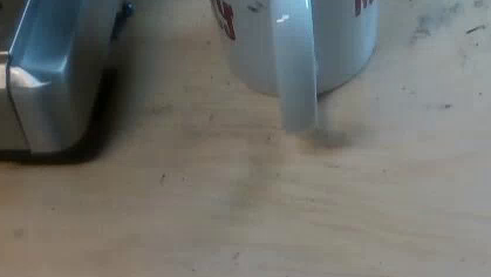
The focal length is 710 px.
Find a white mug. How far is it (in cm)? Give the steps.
Location: (348, 35)
Opposite edges: (219, 26), (377, 26)
Apparent size = 377 - 219 = 158 px
Actual size ≈ 7.8 cm
Depth = focal length * actual size / apparent size = 710 * 7.8 / 158 = 35.1 cm
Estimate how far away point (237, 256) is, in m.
0.317
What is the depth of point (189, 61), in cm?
38.2
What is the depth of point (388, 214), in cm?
31.7
